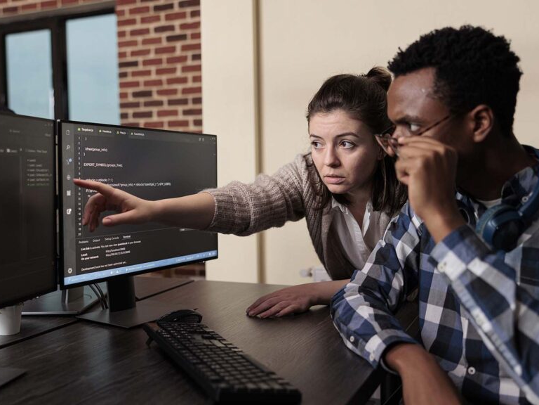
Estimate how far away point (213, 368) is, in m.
0.94
